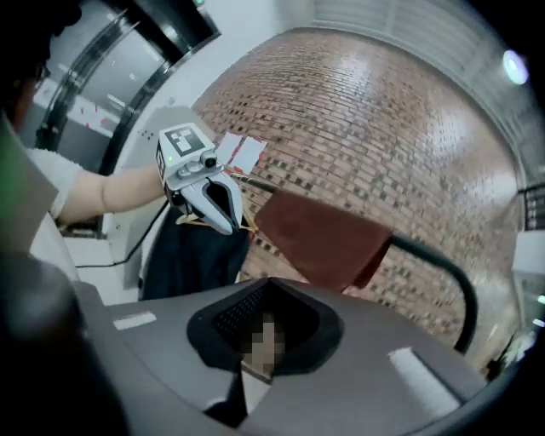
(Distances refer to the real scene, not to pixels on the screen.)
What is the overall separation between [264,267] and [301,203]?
695 mm

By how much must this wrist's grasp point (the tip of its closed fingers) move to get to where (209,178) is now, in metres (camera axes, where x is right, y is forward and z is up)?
(-0.097, 0.095, 0.118)

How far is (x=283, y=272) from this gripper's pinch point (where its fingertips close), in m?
0.781

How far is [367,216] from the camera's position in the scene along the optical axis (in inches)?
27.49

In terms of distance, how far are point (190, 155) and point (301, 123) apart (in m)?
1.018

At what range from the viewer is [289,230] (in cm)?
27.0

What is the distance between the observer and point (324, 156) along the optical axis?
2.633 ft

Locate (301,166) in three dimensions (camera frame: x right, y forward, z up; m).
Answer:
(0.215, 0.840, 0.348)

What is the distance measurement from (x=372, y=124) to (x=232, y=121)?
123.6cm

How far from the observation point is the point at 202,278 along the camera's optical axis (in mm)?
557

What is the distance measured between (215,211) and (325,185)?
0.775 m

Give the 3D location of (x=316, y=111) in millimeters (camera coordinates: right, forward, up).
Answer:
(373, 845, 856)

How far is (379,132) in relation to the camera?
2.289ft

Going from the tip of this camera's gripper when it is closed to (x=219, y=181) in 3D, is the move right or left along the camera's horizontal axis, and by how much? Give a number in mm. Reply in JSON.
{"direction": "left", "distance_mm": 80}

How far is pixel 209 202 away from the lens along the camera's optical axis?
182 millimetres

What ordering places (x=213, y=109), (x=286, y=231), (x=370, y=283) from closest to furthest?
(x=286, y=231) → (x=370, y=283) → (x=213, y=109)

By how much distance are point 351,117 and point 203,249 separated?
1339 mm

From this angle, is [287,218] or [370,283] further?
[370,283]

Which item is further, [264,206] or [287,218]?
[264,206]

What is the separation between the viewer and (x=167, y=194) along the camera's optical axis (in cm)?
18.4

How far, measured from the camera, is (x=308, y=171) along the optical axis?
2.706 feet

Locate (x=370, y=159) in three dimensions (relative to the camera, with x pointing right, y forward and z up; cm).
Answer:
(69.0, 71.1, 39.4)

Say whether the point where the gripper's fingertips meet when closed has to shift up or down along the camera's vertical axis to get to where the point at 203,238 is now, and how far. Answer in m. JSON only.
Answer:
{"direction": "down", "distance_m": 0.044}

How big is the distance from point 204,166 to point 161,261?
0.465 m

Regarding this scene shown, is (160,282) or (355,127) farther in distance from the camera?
(355,127)

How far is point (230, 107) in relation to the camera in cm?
109.1

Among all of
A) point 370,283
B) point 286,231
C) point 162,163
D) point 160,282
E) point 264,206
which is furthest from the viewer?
point 370,283
